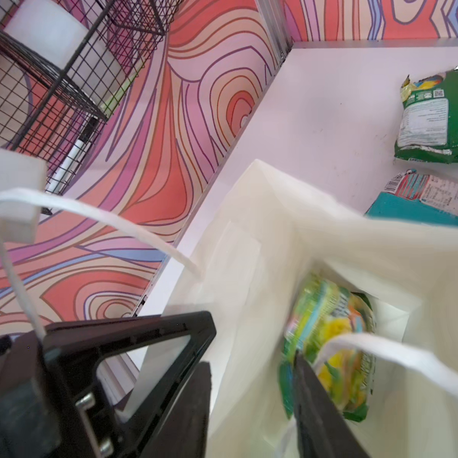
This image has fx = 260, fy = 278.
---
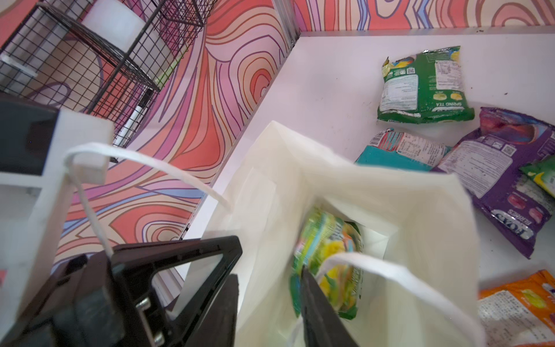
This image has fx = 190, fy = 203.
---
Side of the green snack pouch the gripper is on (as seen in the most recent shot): left
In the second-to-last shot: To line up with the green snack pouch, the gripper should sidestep right.
